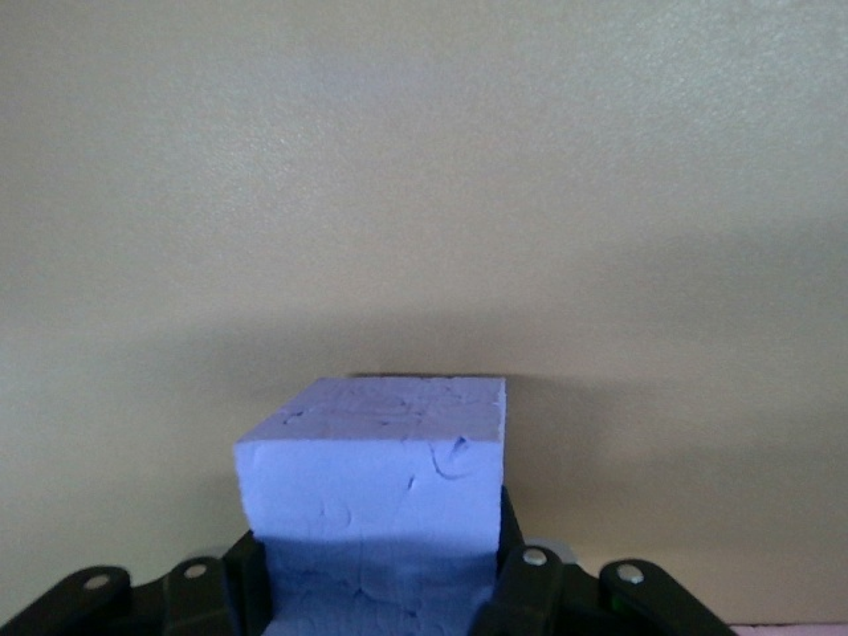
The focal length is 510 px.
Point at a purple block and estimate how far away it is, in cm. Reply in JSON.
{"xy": [372, 477], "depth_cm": 11.1}
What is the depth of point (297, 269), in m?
0.178
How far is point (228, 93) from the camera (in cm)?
16.9
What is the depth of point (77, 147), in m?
0.183
